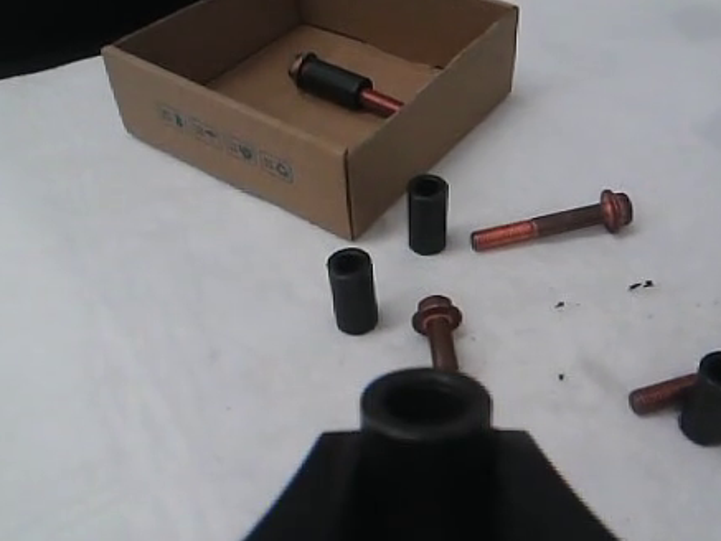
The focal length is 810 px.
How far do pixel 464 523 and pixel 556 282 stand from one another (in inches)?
9.95

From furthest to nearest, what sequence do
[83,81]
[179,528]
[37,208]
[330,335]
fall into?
1. [83,81]
2. [37,208]
3. [330,335]
4. [179,528]

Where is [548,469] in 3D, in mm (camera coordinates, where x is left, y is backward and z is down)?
(-24, -102, 25)

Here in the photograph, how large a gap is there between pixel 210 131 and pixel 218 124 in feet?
0.034

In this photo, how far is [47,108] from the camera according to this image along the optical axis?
0.461 meters

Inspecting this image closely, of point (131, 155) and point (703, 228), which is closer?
point (703, 228)

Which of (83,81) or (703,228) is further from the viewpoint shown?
(83,81)

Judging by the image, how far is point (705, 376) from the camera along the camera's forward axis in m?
0.271

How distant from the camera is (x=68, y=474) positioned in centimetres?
29.6

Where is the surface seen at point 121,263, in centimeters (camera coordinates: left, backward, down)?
(10.5, -37.0, -0.3)

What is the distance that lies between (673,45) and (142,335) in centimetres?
34.8

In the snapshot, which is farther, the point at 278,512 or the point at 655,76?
the point at 655,76

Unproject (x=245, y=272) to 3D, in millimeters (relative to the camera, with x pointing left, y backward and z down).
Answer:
(50, -361, 1)

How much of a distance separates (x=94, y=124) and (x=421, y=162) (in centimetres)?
18.1

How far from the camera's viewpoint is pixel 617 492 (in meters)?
0.275

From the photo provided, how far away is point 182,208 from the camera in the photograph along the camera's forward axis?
0.394m

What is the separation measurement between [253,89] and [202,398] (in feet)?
0.685

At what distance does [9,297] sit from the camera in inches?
14.13

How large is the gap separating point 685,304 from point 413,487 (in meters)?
0.265

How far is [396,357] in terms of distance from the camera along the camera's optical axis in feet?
1.058

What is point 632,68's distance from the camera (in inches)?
18.20

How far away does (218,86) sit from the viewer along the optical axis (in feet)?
1.517

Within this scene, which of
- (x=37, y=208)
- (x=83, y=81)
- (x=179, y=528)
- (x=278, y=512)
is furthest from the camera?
(x=83, y=81)
